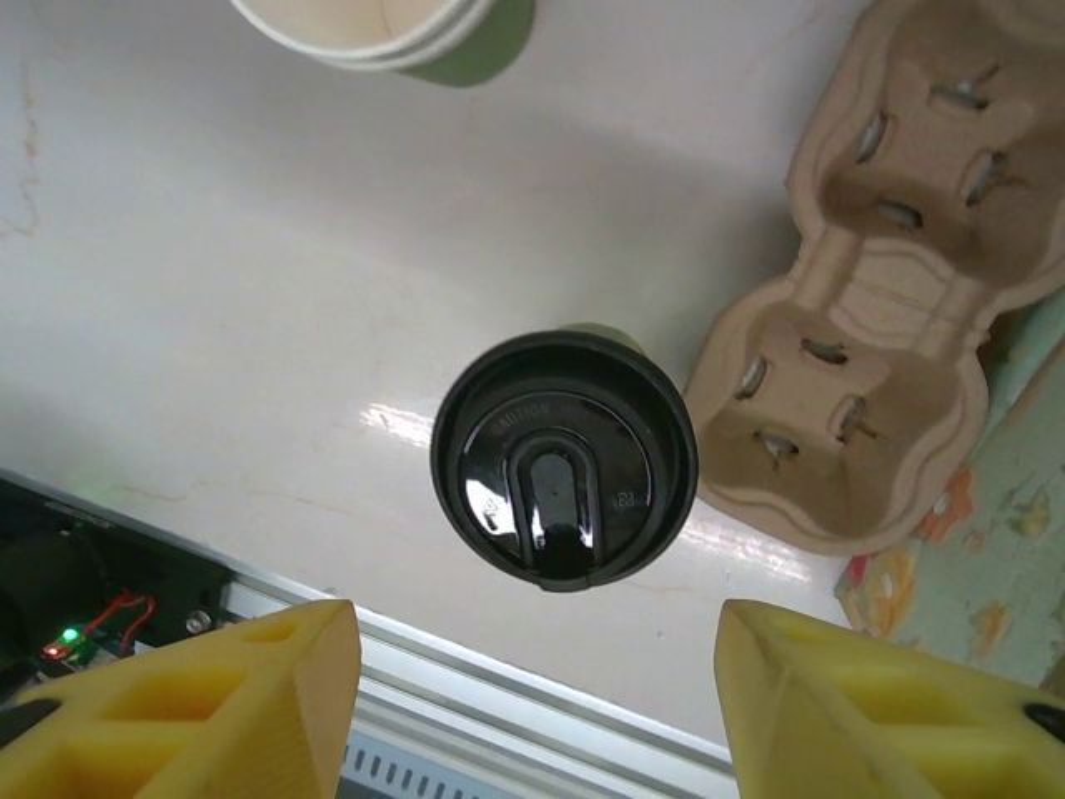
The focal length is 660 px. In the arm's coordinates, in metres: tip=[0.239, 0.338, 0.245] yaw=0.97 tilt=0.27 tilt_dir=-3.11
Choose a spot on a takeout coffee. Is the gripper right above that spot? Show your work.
Takeout coffee: pixel (563, 480)
Where the gripper would land: (594, 424)
Offset right in the picture ≈ -0.009 m
Offset up in the picture ≈ -0.018 m
Picture right, in the arm's axes = (cos(yaw), sin(yaw)) = (cos(0.97), sin(0.97)) = (0.565, 0.825)
Picture up, in the arm's axes = (-sin(yaw), cos(yaw)) = (-0.825, 0.565)
Move = offset right * picture right + offset up * picture up = -0.009 * (0.565, 0.825) + (-0.018) * (-0.825, 0.565) = (0.010, -0.018) m
New position = tip + move = (0.239, 0.338) + (0.010, -0.018) = (0.249, 0.320) m
Length of the move = sqrt(0.010^2 + (-0.018)^2) = 0.021 m
Lined up (within 0.02 m)? 0.021 >= 0.02, so no
